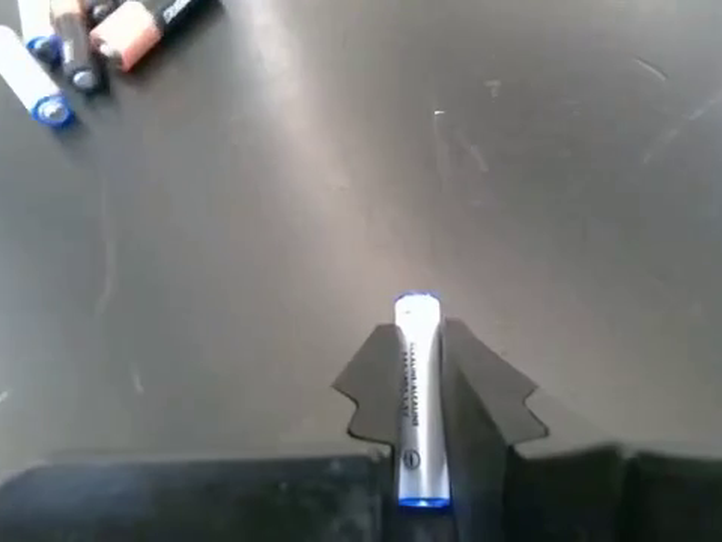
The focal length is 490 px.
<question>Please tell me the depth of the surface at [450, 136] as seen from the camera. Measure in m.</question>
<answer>~0.145 meters</answer>
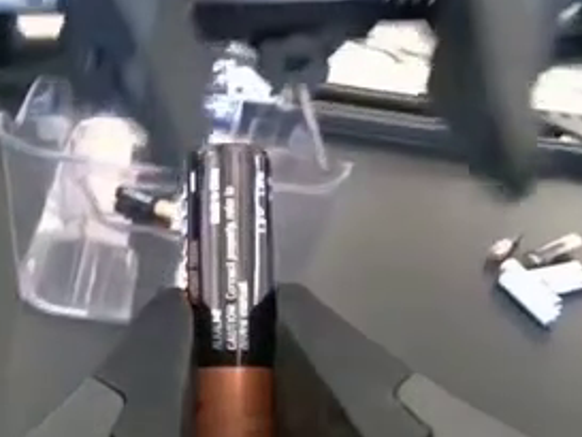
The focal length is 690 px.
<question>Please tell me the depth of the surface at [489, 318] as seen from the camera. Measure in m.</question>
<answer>~0.451 meters</answer>
